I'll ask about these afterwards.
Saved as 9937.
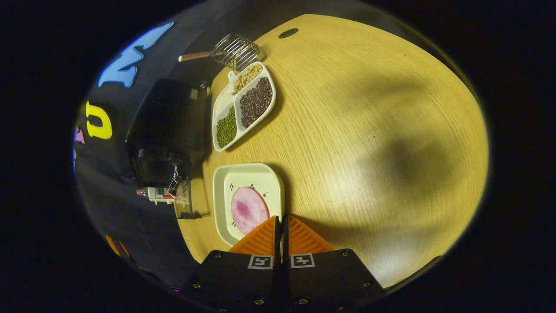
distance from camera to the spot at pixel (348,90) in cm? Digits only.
11.0
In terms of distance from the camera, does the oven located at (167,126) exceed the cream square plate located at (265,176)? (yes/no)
Yes.
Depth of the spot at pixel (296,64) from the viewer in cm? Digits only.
15.4
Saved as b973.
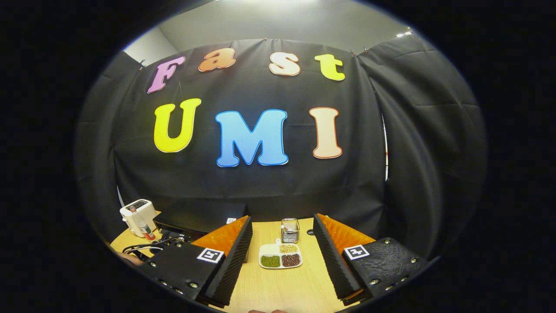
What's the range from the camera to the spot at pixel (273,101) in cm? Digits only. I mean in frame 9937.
15.3
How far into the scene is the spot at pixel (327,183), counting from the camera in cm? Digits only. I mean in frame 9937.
11.9
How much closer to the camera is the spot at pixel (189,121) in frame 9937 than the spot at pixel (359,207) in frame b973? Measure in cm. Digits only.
41.8
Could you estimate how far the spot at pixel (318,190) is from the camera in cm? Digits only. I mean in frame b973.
67.7
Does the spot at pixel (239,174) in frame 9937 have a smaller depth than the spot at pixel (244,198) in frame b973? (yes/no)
Yes.
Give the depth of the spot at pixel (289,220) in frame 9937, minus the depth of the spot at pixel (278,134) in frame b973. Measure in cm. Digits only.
-49.5
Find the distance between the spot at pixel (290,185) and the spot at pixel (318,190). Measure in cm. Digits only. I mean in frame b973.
14.9
